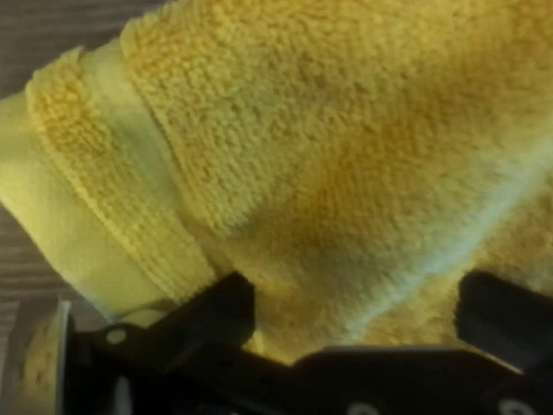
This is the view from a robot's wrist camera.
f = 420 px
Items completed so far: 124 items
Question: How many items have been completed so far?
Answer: 124 items

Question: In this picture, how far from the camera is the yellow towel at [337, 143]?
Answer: 4.9 inches

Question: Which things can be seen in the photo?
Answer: A yellow towel, a black gripper and a dark wood-look surface.

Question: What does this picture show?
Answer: A close-up view of a yellow terry towel on a dark wood-look surface, with a black gripper at the bottom edge.

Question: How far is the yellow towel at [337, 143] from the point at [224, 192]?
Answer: 1.4 inches

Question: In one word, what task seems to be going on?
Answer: Folding

